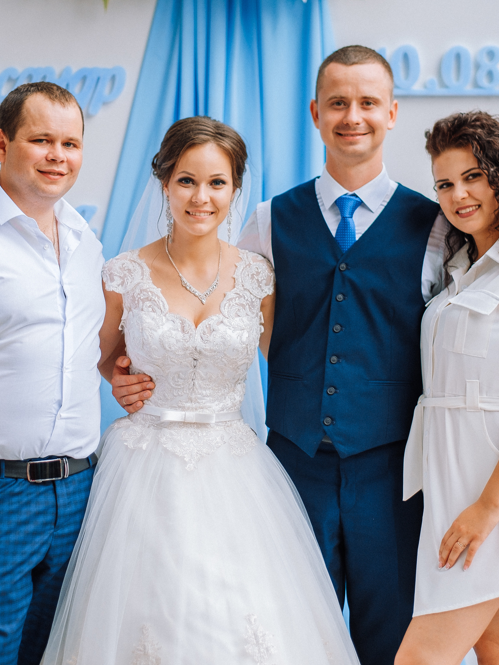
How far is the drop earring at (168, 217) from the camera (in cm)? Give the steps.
Endpoints: (166, 196), (168, 241)
Real size ~ 9.2 cm
Size in the image = sqrt((168 - 166)**2 + (241 - 196)**2) = 45 px
Focal length ~ 2320 px
Distance = focal length * real size / size in the image = 2320 * 9.2 / 45 = 474.3 cm
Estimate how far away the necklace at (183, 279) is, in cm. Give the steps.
Endpoints: (164, 237), (204, 303)
Real size ~ 15.8 cm
Size in the image = sqrt((204 - 164)**2 + (303 - 237)**2) = 77 px
Distance = focal length * real size / size in the image = 2320 * 15.8 / 77 = 476.1 cm
